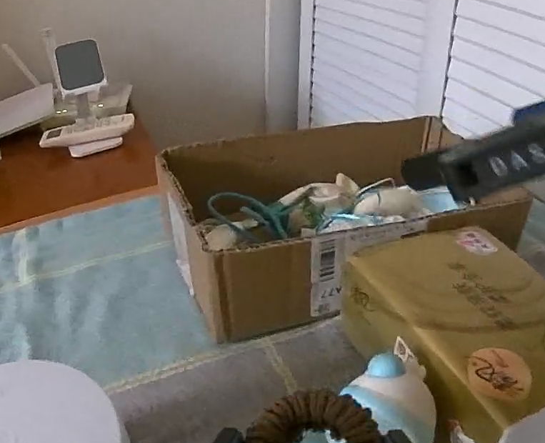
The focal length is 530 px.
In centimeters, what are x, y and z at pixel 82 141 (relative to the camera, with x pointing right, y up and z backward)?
(-26.2, 11.8, -70.1)

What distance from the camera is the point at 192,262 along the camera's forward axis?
12.30 inches

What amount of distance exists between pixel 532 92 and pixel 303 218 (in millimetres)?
288

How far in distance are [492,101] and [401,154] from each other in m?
0.168

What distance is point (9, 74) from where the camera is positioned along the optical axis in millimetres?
834

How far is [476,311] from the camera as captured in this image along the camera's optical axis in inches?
9.39

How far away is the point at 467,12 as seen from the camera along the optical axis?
0.528m

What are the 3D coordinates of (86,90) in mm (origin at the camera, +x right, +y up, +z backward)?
(-256, 187, -691)

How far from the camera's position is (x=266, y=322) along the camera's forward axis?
0.308 metres

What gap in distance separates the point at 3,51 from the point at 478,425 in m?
0.914

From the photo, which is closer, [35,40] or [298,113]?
[35,40]

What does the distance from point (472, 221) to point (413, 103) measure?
43.2cm

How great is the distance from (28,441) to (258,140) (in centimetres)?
27.5

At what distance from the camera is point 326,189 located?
35.4 centimetres

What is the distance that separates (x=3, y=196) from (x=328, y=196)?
0.453m

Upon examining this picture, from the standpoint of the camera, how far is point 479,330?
228mm

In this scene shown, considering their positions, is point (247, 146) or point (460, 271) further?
point (247, 146)

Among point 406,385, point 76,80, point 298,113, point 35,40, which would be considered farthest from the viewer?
point 298,113

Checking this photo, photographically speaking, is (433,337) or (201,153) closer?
(433,337)

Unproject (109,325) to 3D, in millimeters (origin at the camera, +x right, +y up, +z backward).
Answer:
(-105, -64, -326)

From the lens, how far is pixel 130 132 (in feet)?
2.498

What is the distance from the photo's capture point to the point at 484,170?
7.82 inches

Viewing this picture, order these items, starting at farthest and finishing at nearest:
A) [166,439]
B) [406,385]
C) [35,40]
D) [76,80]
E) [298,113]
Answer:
[298,113] → [35,40] → [76,80] → [166,439] → [406,385]
